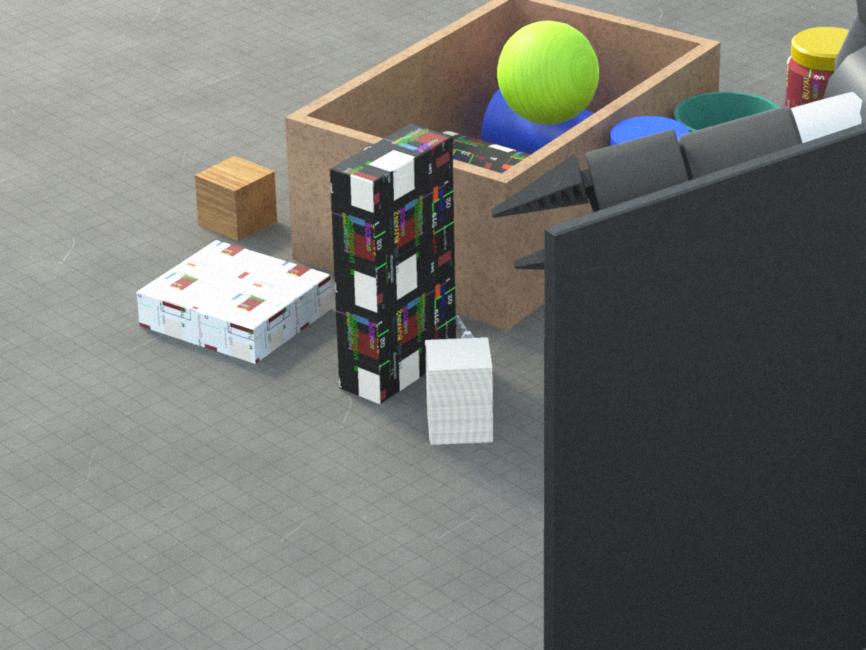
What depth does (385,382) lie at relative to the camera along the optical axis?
179.5 cm

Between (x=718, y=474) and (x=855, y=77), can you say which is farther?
(x=855, y=77)

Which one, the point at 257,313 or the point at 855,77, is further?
the point at 257,313

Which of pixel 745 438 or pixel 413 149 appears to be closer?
pixel 745 438

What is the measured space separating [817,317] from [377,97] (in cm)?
79.7

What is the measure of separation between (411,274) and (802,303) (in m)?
0.566

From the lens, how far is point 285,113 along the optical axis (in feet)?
7.290

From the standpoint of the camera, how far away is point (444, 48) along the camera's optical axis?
6.765 feet

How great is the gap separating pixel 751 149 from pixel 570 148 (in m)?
0.257

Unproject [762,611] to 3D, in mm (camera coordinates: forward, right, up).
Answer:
(1330, 170, -147)

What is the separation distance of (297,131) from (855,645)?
2.322 feet

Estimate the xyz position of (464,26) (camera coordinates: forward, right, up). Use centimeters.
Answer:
(207.7, 2.5, 24.0)

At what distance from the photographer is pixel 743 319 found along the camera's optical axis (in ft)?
4.041

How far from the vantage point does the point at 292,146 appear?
6.360ft

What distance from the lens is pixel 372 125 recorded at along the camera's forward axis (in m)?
2.009

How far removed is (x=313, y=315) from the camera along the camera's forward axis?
189.9 cm

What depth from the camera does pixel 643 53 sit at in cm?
207.3
